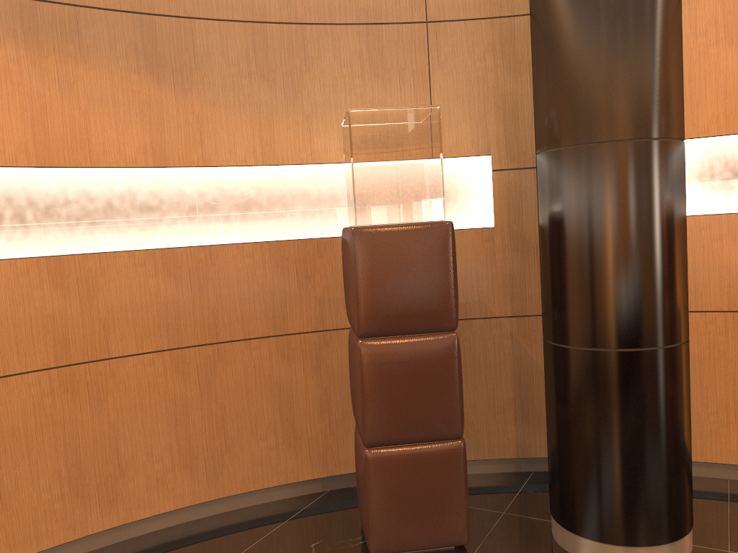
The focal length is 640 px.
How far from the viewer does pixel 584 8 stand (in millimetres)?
2528

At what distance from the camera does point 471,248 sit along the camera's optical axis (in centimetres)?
362

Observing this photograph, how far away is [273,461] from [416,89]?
220 cm

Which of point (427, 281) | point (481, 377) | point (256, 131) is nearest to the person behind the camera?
point (427, 281)

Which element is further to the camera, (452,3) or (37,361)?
(452,3)

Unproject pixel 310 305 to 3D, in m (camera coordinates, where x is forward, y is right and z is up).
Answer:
(3.52, -0.32, -0.16)

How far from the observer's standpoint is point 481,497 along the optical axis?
345 cm

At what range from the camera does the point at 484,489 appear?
3545 millimetres

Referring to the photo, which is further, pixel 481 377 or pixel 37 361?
pixel 481 377

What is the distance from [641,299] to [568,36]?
1.10m

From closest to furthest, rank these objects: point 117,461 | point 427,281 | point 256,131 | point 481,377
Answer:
point 427,281
point 117,461
point 256,131
point 481,377

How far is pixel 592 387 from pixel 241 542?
1.81 meters

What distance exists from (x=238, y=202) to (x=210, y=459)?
1.36 m

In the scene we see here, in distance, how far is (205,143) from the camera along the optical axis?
3.28 metres

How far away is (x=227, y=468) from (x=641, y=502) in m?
2.03

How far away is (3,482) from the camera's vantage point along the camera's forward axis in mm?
2820

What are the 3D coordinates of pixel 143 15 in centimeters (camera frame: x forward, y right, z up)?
(312, -110, 128)

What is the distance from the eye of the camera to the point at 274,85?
340 centimetres

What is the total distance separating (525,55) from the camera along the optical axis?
3.52m

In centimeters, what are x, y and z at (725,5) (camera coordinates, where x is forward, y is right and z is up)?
(324, 181, 138)

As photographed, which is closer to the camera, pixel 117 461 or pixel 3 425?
pixel 3 425

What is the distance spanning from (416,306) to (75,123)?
180 centimetres

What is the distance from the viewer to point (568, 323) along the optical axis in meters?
2.71
